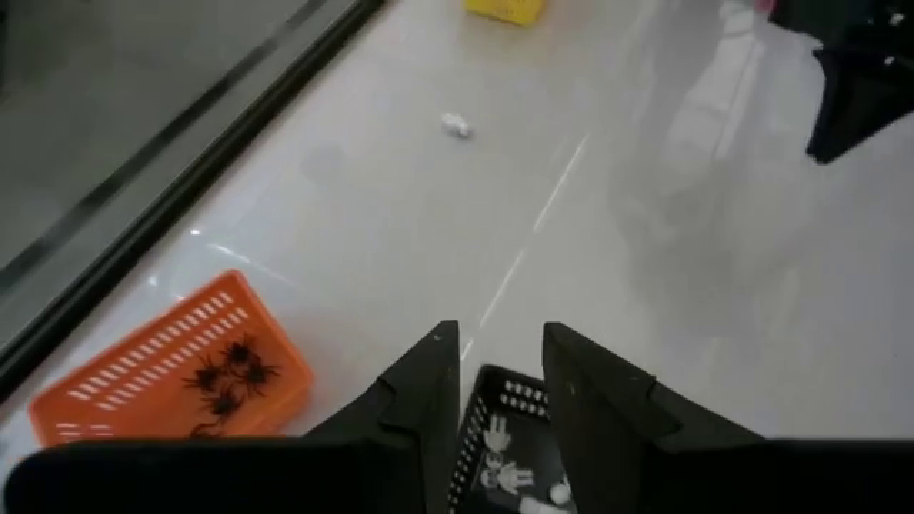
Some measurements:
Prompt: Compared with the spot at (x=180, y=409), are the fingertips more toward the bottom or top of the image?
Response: top

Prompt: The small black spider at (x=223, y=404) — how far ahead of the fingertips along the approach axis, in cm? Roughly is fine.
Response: about 19 centimeters

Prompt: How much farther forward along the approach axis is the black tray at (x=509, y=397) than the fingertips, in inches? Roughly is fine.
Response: about 7 inches

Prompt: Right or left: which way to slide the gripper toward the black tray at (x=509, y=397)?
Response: right

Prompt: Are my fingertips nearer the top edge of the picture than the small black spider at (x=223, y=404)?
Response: yes

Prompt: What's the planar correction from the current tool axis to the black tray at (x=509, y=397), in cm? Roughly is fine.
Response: right: 2 centimeters, down: 15 centimeters

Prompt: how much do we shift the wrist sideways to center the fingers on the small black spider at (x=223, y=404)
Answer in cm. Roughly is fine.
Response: left: 19 centimeters

